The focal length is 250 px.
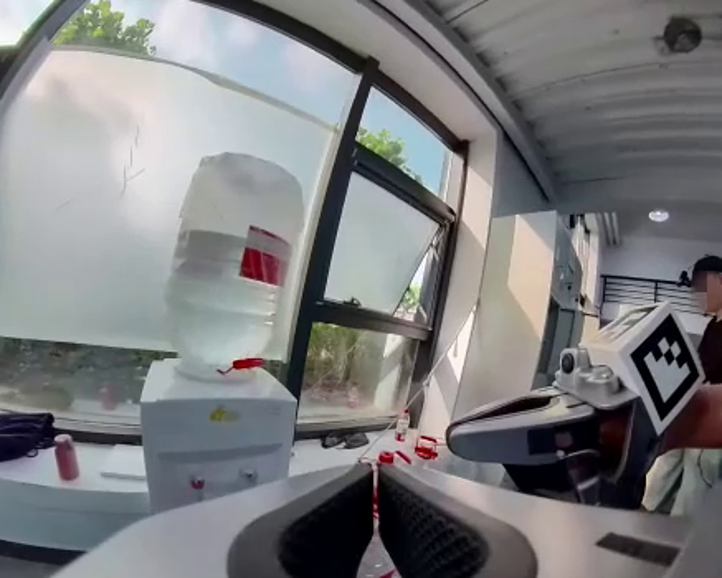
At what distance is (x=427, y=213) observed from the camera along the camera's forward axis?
65.70 inches

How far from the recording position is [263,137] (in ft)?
3.606

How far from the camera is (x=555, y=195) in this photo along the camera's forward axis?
2219 mm

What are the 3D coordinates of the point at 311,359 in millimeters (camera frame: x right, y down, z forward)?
(-263, 362, 1255)

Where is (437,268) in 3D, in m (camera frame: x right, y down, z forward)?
(0.529, -0.154, 1.722)

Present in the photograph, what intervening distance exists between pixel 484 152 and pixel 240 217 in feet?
6.241

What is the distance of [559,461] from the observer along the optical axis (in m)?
0.123

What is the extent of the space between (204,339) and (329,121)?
1307 mm

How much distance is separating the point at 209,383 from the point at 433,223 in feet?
5.483

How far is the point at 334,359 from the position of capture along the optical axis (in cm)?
134.2

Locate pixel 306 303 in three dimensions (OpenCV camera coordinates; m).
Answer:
(-0.247, 0.060, 1.123)

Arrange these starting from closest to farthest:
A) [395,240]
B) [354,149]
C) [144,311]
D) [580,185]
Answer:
[144,311], [354,149], [395,240], [580,185]

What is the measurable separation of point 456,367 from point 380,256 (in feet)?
2.736

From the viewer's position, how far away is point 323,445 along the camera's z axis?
1.103 meters

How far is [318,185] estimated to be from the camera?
48.89 inches

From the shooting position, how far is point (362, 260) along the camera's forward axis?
1.413 m

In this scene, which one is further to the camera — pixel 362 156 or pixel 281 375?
pixel 362 156

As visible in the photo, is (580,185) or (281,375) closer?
(281,375)

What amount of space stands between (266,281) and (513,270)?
4.446ft

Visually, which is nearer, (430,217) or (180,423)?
(180,423)

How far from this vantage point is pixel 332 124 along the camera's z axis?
4.199ft

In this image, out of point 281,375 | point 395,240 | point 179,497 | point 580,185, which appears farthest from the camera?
point 580,185

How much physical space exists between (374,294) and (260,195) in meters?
1.038
